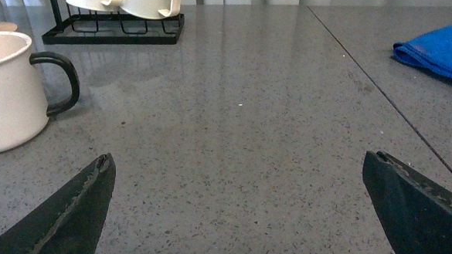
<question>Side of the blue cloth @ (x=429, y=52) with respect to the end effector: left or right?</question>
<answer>right</answer>
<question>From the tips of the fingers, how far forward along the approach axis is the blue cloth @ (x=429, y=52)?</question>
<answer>29.3 cm</answer>
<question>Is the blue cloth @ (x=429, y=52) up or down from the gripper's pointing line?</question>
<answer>down</answer>
